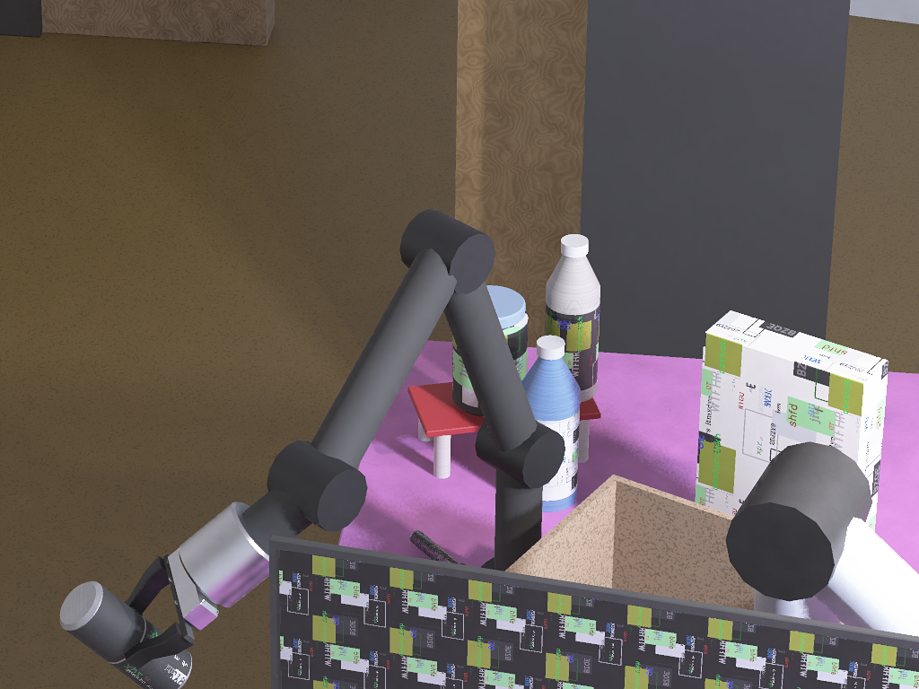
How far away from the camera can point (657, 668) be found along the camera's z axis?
3119 millimetres

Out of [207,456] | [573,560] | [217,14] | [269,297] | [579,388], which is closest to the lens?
[573,560]

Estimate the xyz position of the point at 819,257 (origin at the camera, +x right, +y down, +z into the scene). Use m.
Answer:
(0.472, -0.114, 4.848)

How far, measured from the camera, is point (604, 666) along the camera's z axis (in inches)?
123.31

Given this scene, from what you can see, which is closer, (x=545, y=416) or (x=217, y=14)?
(x=545, y=416)

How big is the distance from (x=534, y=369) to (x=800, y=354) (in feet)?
1.19

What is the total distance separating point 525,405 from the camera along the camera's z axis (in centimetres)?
372.4

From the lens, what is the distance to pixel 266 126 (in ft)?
21.33

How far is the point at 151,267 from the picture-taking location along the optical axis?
606.5 centimetres

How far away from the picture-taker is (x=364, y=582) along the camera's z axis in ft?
10.34

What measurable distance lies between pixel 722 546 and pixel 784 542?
1.682 ft

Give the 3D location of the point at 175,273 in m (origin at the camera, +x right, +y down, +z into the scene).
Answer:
(-0.465, -0.117, 6.051)

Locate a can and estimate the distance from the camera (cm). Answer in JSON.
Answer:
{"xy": [119, 635], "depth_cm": 341.7}

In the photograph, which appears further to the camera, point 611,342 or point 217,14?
point 217,14

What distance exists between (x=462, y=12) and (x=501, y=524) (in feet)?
4.77

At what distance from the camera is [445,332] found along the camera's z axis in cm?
589.8

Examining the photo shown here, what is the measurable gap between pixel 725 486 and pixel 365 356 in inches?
20.72

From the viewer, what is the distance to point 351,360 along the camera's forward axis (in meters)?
5.82
